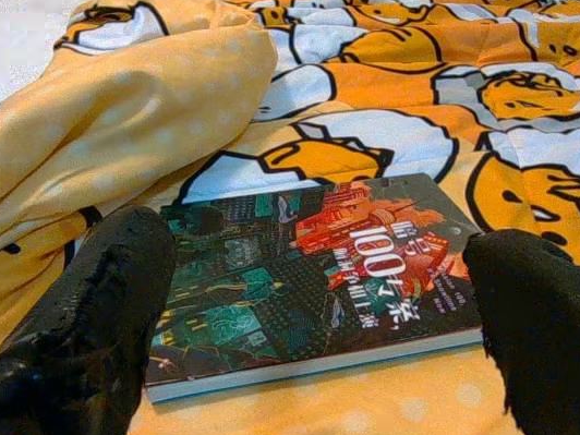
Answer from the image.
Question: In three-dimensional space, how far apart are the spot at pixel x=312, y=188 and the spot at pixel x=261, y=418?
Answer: 16.5 cm.

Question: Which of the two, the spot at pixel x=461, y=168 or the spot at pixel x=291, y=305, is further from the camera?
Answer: The spot at pixel x=461, y=168.

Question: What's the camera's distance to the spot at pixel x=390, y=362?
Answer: 21.6 cm.

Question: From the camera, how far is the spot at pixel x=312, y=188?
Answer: 32.1 cm.

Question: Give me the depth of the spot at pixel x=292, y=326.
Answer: 22.6 cm.

